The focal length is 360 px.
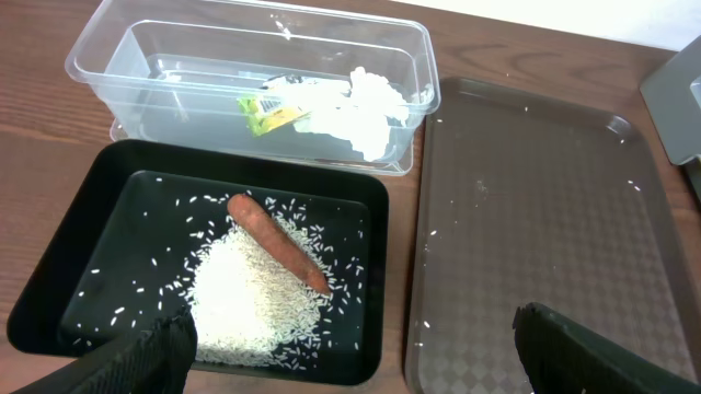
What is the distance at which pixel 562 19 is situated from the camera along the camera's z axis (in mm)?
578

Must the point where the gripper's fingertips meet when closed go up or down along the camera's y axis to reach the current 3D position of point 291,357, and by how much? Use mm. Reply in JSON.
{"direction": "down", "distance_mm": 100}

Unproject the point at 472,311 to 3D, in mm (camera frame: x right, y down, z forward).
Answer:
(113, 108, 336)

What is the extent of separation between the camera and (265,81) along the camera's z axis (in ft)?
1.425

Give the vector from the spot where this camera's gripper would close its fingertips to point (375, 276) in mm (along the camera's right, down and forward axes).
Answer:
(22, 40, 238)

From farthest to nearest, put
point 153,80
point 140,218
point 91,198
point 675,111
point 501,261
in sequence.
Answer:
point 675,111 → point 501,261 → point 140,218 → point 91,198 → point 153,80

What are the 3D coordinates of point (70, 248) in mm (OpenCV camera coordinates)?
(-234, 43, 291)

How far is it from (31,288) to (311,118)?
256mm

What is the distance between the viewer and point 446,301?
0.338 meters

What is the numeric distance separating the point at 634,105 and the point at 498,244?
1.167ft

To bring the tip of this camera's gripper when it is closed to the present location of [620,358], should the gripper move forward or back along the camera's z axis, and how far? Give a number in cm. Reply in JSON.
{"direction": "back", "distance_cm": 2.9}

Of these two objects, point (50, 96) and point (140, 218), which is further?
point (50, 96)

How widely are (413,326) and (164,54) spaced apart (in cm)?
40.1

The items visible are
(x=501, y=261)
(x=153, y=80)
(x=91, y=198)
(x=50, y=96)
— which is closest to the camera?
(x=153, y=80)

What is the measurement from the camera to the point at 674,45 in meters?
0.602

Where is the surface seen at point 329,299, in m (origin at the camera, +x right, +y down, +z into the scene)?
(-0.022, 0.093, 0.323)

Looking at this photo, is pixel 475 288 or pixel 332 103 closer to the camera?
pixel 332 103

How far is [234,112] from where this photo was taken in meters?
0.327

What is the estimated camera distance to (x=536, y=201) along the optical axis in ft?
1.344

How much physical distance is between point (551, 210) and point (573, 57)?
1.015 feet

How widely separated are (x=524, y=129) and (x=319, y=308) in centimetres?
34.8

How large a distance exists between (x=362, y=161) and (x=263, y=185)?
0.109 metres

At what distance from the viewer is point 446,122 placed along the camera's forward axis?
45.2cm

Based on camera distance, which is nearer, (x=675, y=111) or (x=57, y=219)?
(x=57, y=219)

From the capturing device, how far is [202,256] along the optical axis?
32.5 centimetres

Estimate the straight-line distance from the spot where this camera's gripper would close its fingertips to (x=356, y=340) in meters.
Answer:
0.233

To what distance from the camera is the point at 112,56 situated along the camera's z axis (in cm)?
33.3
